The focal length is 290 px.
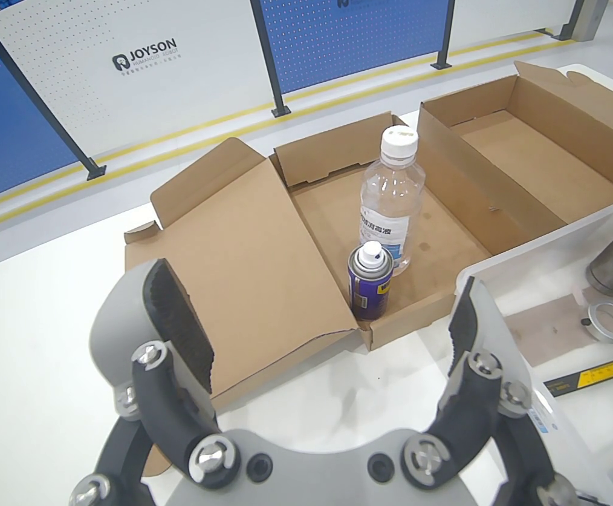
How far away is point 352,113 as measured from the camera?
2.140m

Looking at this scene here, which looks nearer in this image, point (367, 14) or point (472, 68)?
point (367, 14)

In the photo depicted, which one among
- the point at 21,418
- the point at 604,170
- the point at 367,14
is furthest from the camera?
the point at 367,14

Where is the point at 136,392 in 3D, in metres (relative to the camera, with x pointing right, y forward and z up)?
(-0.046, 0.077, -0.038)

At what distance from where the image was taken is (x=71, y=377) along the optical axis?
1.165 ft

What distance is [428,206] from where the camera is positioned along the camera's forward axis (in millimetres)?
427

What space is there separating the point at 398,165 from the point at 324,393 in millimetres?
237

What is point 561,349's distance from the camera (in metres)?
0.282

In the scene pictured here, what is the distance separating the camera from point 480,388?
72 mm

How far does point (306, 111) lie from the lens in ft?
7.293

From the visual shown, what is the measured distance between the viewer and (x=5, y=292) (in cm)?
46.0

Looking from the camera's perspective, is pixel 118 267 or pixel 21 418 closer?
pixel 21 418

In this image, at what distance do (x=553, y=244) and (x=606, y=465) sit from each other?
0.210 meters

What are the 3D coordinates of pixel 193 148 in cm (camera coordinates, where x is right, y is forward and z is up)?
(-82.2, 214.7, 76.0)

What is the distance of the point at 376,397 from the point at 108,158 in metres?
2.656

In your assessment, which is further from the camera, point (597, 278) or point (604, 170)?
point (604, 170)

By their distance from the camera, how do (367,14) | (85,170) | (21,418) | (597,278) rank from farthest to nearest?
(85,170) > (367,14) > (21,418) > (597,278)

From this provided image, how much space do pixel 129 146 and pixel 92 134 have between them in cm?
23.8

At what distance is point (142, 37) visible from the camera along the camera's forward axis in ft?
5.773

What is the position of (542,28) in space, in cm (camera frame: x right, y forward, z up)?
(219.8, 246.6, 210.8)

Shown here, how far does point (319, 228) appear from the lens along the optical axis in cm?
43.3

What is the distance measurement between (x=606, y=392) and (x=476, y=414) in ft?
1.087

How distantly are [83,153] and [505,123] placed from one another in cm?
260.7
